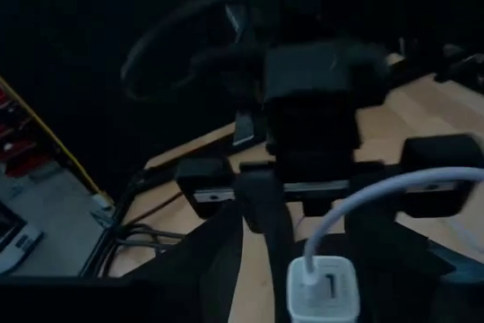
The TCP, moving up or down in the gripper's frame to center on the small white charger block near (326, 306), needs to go 51 millimeters down.
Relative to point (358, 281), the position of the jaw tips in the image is higher.
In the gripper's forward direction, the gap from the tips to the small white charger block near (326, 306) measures 6 millimeters.
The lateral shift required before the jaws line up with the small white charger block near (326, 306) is 18 millimeters right.
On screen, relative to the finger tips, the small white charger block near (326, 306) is lower.
